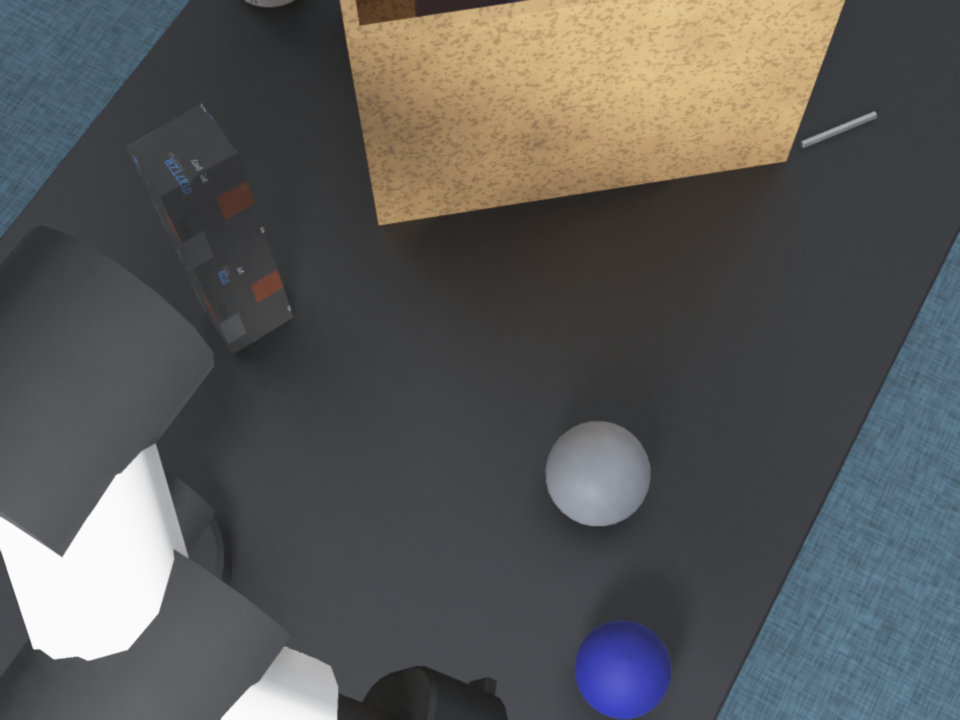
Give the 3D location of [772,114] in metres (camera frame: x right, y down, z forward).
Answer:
(0.200, -0.167, 0.934)

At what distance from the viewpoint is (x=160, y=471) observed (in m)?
0.48

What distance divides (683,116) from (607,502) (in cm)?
26.8

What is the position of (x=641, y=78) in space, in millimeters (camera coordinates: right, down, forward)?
(102, -178, 867)

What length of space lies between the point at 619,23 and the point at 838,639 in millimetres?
920

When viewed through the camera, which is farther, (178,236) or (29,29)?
(29,29)

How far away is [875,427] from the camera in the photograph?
5.266 feet

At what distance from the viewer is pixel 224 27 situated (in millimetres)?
1052

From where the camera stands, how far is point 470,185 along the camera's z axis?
3.127 ft

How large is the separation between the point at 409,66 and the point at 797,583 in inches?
36.50

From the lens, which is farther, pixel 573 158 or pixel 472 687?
pixel 573 158

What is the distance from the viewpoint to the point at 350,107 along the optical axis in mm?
1022

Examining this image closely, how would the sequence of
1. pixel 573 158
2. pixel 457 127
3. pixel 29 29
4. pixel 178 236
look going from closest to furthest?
1. pixel 178 236
2. pixel 457 127
3. pixel 573 158
4. pixel 29 29

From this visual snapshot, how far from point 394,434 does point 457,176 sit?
0.18 meters

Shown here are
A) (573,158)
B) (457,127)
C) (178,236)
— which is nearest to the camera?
(178,236)

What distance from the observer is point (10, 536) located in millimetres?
464

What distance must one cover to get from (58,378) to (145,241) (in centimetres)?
55.8

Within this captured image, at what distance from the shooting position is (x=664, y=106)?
2.958ft

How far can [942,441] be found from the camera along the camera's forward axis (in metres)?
1.60

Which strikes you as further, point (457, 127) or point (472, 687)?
point (457, 127)

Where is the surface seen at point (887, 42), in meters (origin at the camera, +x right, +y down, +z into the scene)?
(0.308, -0.240, 1.037)

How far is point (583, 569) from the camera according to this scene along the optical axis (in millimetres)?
883

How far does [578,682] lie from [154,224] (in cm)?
44.5
